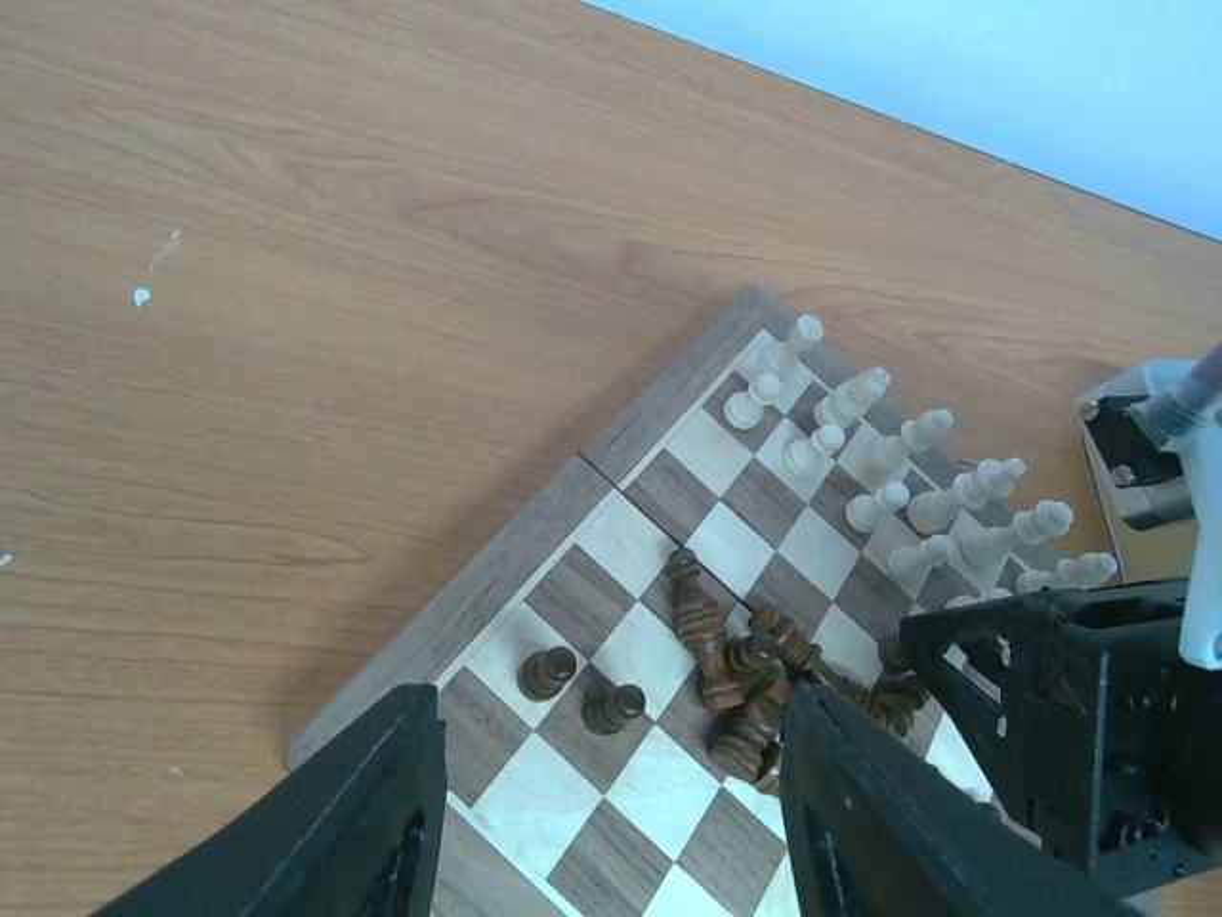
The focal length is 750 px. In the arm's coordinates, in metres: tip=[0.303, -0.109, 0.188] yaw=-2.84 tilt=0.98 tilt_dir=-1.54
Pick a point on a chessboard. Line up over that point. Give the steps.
Chessboard: at (569, 820)
Where the gripper would land: (419, 814)
Offset right in the image ≈ 0.043 m
Offset up in the image ≈ -0.002 m
Image right, in the arm's axes = (cos(yaw), sin(yaw)) = (cos(-2.84), sin(-2.84)) = (-0.955, -0.297)
Image up, in the arm's axes = (-sin(yaw), cos(yaw)) = (0.297, -0.955)
Move = offset right × image right + offset up × image up = 0.043 × (-0.955, -0.297) + (-0.002) × (0.297, -0.955) = (-0.042, -0.011) m
Target = tip + move = (0.303, -0.109) + (-0.042, -0.011) = (0.261, -0.120) m
Distance to move = √((-0.042)² + (-0.011)²) = 0.043 m
Lined up to begin with (within 0.02 m)? 0.043 ≥ 0.02, so no
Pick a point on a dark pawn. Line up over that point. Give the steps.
Dark pawn: at (608, 711)
Where the gripper would land: (419, 814)
Offset right in the image ≈ 0.048 m
Offset up in the image ≈ 0.028 m
Image right, in the arm's axes = (cos(yaw), sin(yaw)) = (cos(-2.84), sin(-2.84)) = (-0.955, -0.297)
Image up, in the arm's axes = (-sin(yaw), cos(yaw)) = (0.297, -0.955)
Move = offset right × image right + offset up × image up = 0.048 × (-0.955, -0.297) + 0.028 × (0.297, -0.955) = (-0.038, -0.041) m
Target = tip + move = (0.303, -0.109) + (-0.038, -0.041) = (0.265, -0.150) m
Distance to move = √((-0.038)² + (-0.041)²) = 0.056 m
Lined up to begin with (within 0.02 m)? 0.056 ≥ 0.02, so no
